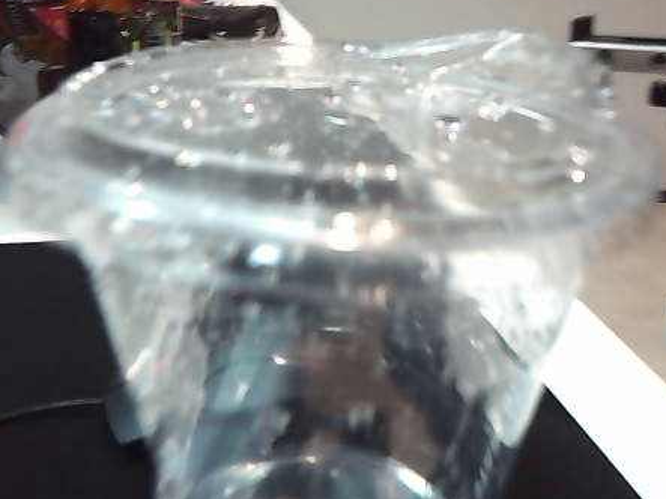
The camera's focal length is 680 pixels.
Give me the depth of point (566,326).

approximately 34.3 cm

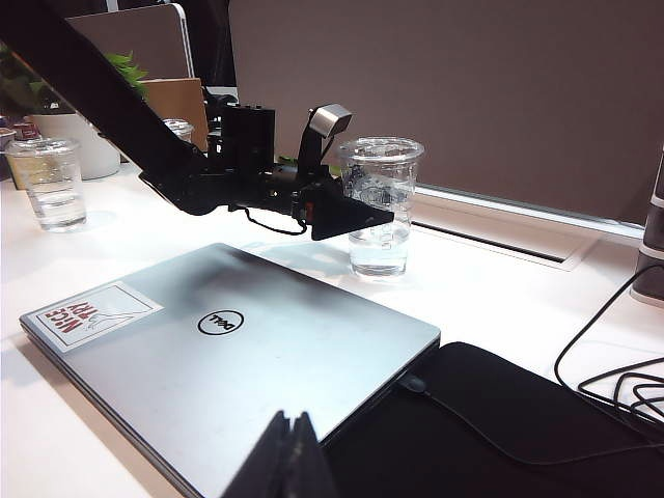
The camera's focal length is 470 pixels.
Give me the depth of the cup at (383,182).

approximately 48.0 cm

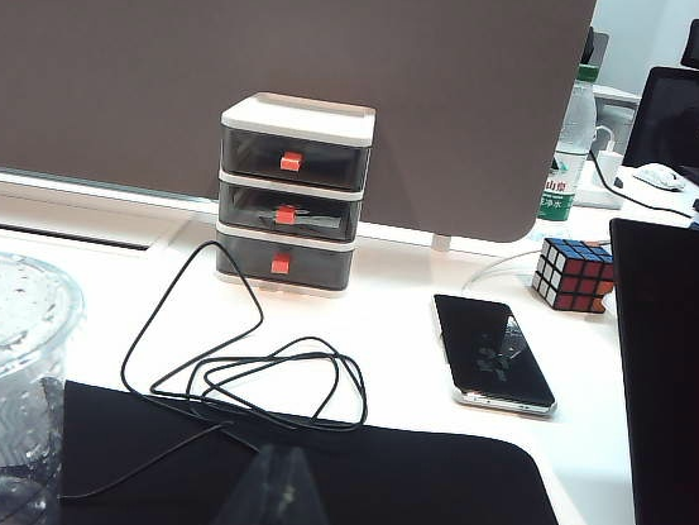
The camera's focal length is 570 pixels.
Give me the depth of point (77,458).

approximately 31.5 cm

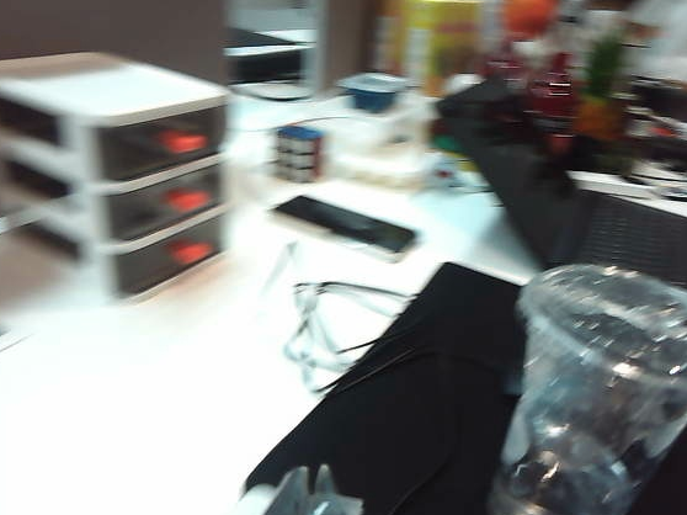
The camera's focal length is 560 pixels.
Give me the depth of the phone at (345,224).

approximately 61.7 cm

